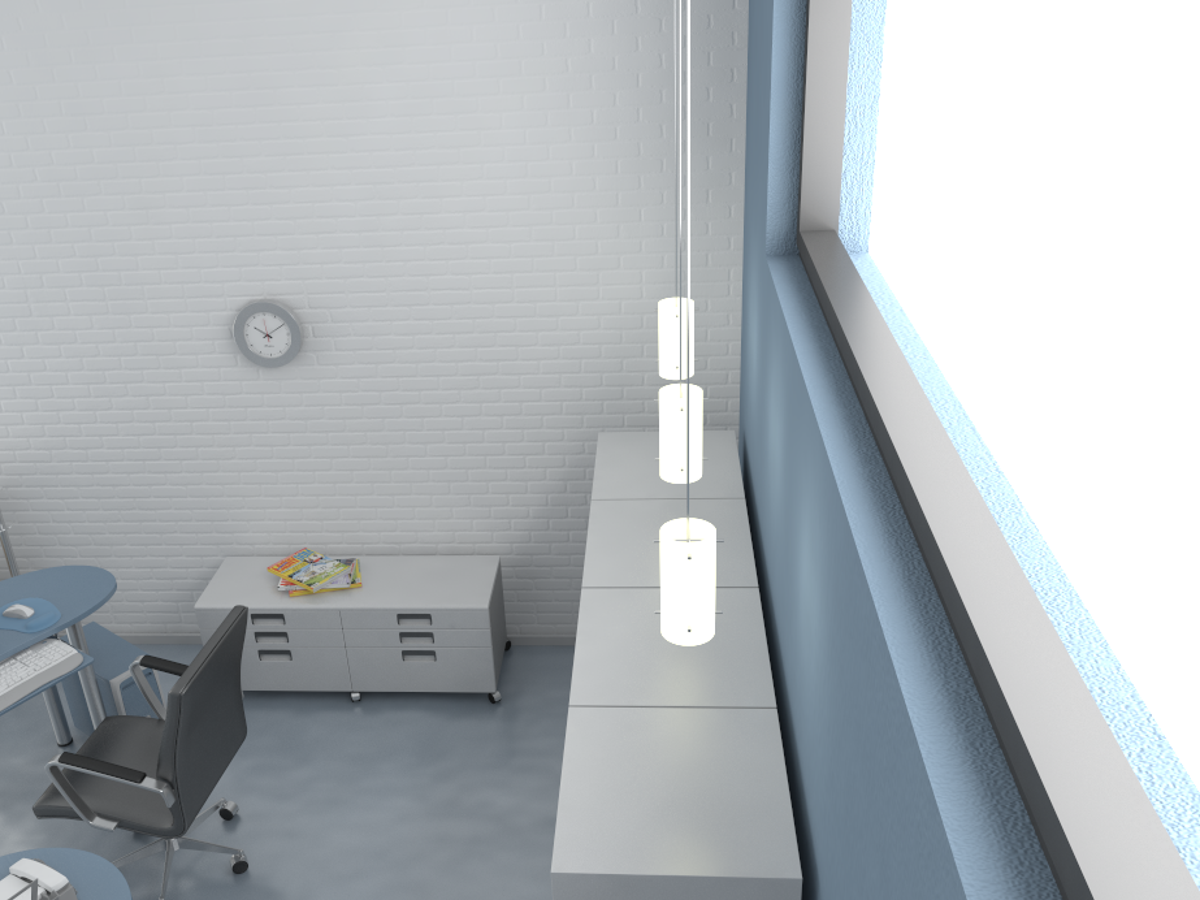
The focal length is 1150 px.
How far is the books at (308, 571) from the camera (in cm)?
488.3
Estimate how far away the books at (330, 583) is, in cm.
489.4
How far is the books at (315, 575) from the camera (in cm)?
488.1
